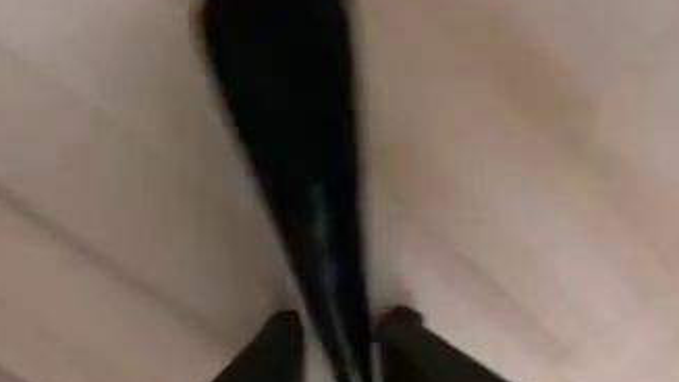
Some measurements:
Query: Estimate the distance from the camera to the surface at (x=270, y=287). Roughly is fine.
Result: From the lens, the surface at (x=270, y=287) is about 4 inches away.
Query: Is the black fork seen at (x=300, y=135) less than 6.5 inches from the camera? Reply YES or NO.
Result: YES
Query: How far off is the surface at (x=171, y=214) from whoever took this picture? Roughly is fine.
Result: The estimated depth of the surface at (x=171, y=214) from the camera is 4 inches.
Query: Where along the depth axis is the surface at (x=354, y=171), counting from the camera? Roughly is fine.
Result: The camera sees the surface at (x=354, y=171) at a depth of 4 inches.
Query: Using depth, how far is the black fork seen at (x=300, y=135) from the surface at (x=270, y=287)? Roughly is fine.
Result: distance from the black fork seen at (x=300, y=135) to the surface at (x=270, y=287) is roughly 1 inch
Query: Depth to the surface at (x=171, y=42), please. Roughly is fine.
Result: Along the camera's viewing axis, the surface at (x=171, y=42) is 3 inches out.
